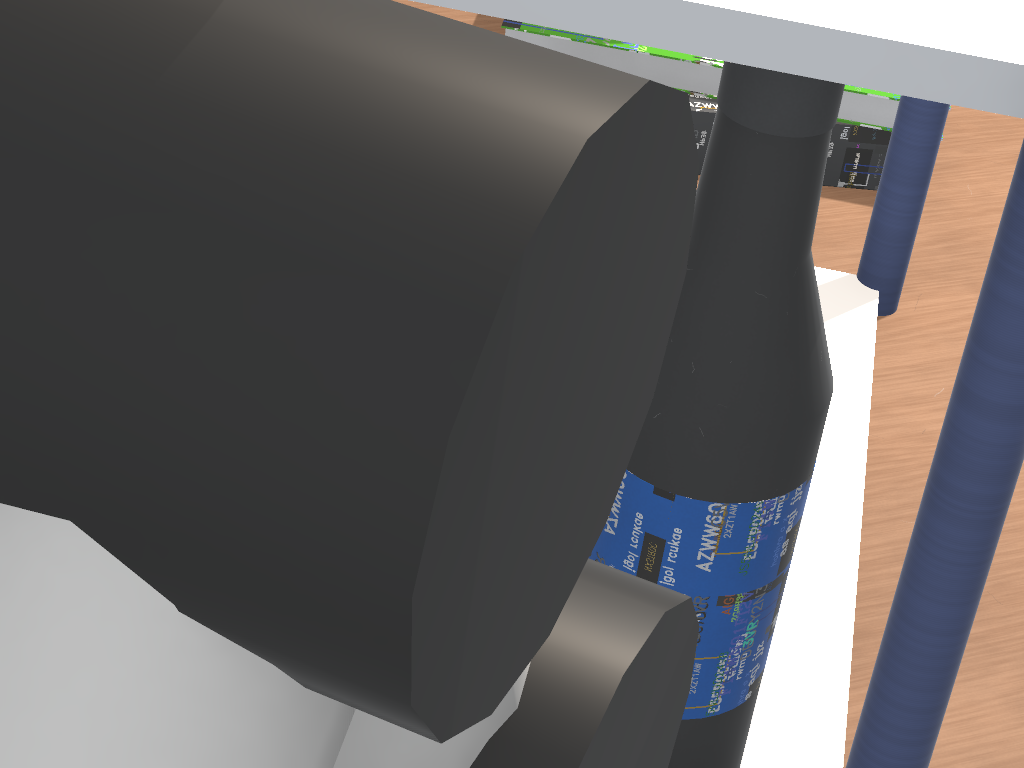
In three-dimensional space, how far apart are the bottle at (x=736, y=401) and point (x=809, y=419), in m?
around 0.023 m
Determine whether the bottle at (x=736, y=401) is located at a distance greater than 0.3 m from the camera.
yep
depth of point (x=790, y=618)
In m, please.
around 0.730 m
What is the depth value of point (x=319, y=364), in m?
around 0.252 m
